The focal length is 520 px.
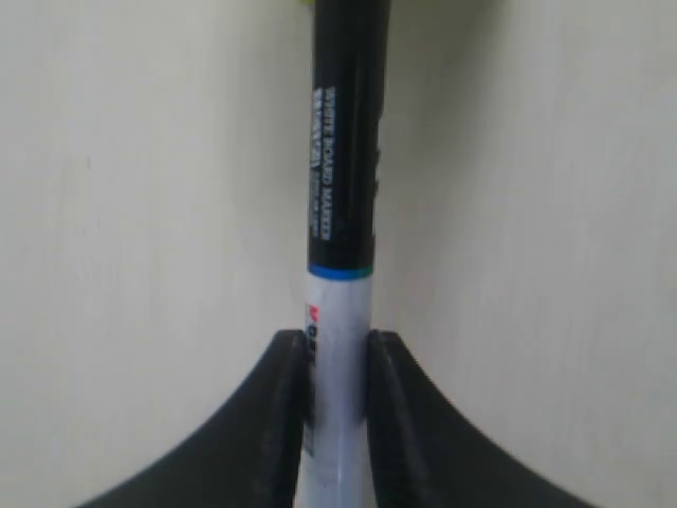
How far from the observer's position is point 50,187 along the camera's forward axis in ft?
0.654

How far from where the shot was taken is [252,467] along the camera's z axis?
67mm

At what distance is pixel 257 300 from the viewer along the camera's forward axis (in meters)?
0.160

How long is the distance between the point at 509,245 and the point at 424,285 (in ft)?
0.078

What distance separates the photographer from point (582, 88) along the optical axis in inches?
4.59

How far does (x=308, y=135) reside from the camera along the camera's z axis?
0.149 meters

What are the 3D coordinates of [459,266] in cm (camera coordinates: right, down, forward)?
(3.1, 0.9, 13.1)

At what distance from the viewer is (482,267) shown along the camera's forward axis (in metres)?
0.128

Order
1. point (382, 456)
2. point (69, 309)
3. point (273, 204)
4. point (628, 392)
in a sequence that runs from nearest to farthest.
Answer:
1. point (382, 456)
2. point (628, 392)
3. point (273, 204)
4. point (69, 309)

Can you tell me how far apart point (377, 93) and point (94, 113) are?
13.0 centimetres

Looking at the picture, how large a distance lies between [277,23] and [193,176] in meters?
0.054

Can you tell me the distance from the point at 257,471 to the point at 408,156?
0.297ft

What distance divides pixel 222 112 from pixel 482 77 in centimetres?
7.9

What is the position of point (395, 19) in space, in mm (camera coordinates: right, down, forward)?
(15, -55, 136)

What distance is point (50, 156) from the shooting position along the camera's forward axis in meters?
0.198

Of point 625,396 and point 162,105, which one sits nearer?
point 625,396

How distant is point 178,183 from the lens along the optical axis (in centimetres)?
17.1

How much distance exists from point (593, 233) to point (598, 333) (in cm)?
2.2

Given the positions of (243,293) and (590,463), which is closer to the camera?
(590,463)

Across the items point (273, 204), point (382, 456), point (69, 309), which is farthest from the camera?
point (69, 309)

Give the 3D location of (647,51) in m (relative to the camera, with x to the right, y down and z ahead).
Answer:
(0.065, -0.038, 0.111)

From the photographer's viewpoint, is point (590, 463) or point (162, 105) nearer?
point (590, 463)

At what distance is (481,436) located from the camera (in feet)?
0.250
